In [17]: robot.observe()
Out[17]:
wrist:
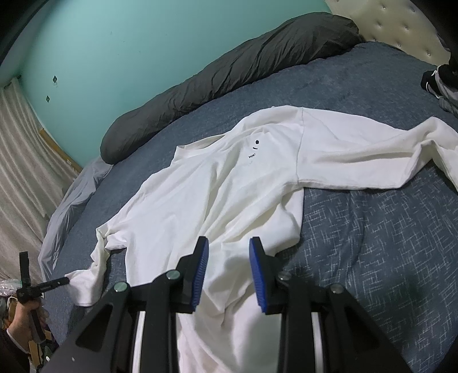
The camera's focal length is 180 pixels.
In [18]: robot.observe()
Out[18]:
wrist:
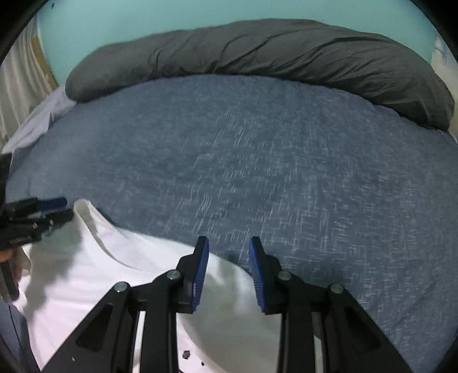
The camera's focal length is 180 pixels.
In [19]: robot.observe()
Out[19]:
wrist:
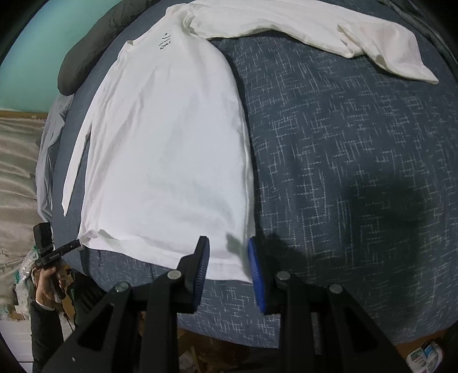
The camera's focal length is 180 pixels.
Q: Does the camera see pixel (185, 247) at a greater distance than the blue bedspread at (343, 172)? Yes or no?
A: yes
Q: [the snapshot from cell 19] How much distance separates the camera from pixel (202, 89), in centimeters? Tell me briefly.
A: The distance from the camera to pixel (202, 89) is 17.9 cm.
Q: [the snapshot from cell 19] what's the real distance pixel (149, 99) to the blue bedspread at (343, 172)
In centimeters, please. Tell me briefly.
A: Between pixel (149, 99) and the blue bedspread at (343, 172), the distance is 28.0 cm.
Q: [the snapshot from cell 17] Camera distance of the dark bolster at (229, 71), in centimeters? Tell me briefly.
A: The camera is separated from the dark bolster at (229, 71) by 68.7 cm.
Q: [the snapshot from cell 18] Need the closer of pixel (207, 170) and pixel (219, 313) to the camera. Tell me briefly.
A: Measured from the camera, the closer of pixel (207, 170) and pixel (219, 313) is pixel (219, 313).
